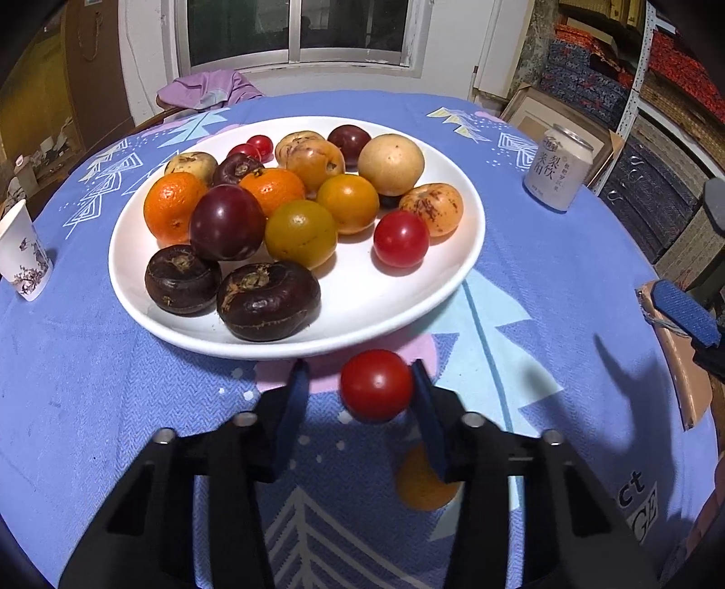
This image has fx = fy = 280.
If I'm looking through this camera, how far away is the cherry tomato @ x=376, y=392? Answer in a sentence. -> Relative to the camera, the cherry tomato @ x=376, y=392 sits at a depth of 10.3 cm.
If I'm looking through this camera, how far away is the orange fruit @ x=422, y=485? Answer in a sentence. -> Relative to the camera, the orange fruit @ x=422, y=485 sits at a depth of 8.3 cm.
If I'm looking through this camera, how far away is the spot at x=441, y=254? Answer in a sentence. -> Relative to the camera, the spot at x=441, y=254 sits at a depth of 15.4 cm.
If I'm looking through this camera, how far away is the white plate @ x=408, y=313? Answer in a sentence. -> Relative to the camera, the white plate @ x=408, y=313 sits at a depth of 10.6 cm.
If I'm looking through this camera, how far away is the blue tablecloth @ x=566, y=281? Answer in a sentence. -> Relative to the camera, the blue tablecloth @ x=566, y=281 sits at a depth of 18.1 cm.
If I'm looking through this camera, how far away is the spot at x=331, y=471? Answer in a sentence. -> Relative to the camera, the spot at x=331, y=471 sits at a depth of 10.2 cm.
